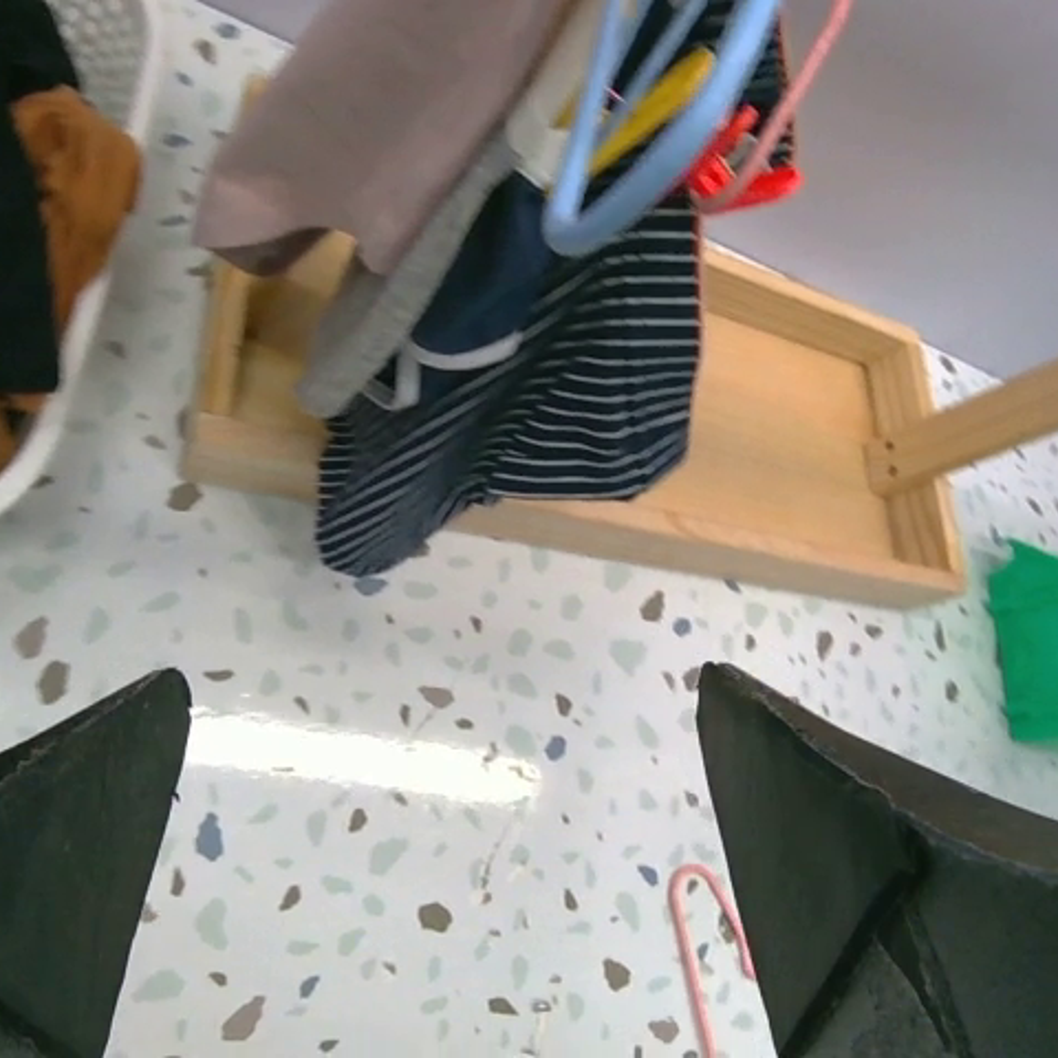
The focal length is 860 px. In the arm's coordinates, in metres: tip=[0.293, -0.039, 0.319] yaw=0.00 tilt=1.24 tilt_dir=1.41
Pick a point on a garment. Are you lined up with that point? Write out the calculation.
Garment: pixel (393, 89)
Where the gripper would land if it went straight down: (183, 795)
Error right in the image ≈ -0.007 m, after correcting for the viewing angle (in raw pixels, the point is right of the landing spot)
Error up in the image ≈ 0.158 m
Image right, in the arm's axes = (cos(yaw), sin(yaw)) = (cos(0.00), sin(0.00)) = (1.000, 0.000)
Image up, in the arm's axes = (-sin(yaw), cos(yaw)) = (0.000, 1.000)
Move = error right · image right + error up · image up = -0.007 · (1.000, 0.000) + 0.158 · (0.000, 1.000) = (-0.007, 0.158) m
Target = tip + move = (0.293, -0.039) + (-0.007, 0.158) = (0.286, 0.119) m
Length of the move = √((-0.007)² + 0.158²) = 0.158 m
Lined up (within 0.02 m)? 0.158 ≥ 0.02, so no
